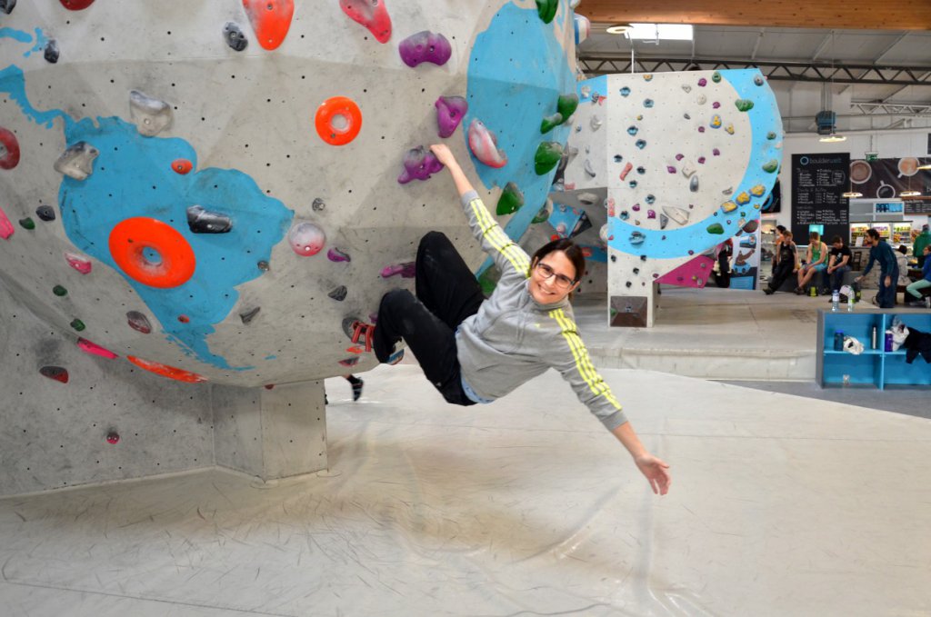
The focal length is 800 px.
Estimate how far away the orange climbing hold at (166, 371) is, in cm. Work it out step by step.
Edges: (127, 360), (205, 380)
True size ≈ 36.3 cm
Size in the image = √((205 − 127)² + (380 − 360)²) = 81 px
Distance = focal length × true size / size in the image = 800 × 36.3 / 81 = 358.5 cm
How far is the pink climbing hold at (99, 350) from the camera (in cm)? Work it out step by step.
Edges: (77, 340), (115, 358)
True size ≈ 19.4 cm
Size in the image = √((115 − 77)² + (358 − 340)²) = 42 px
Distance = focal length × true size / size in the image = 800 × 19.4 / 42 = 369.5 cm
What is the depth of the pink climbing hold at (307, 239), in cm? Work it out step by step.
Edges: (288, 238), (326, 238)
True size ≈ 13.2 cm
Size in the image = 326 − 288 = 38 px
Distance = focal length × true size / size in the image = 800 × 13.2 / 38 = 277.9 cm
